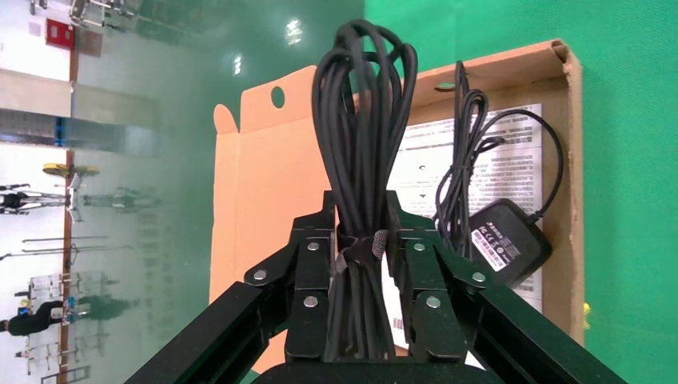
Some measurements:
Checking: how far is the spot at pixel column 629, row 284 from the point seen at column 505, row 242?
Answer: roughly 69 mm
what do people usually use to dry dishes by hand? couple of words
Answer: A dish towel
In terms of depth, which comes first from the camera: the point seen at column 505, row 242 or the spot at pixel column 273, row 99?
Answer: The point seen at column 505, row 242 is closer.
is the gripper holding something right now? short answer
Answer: Yes, a bundled black cable
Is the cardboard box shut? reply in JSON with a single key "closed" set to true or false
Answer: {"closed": false}
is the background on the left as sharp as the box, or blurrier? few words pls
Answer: Blurrier than the box
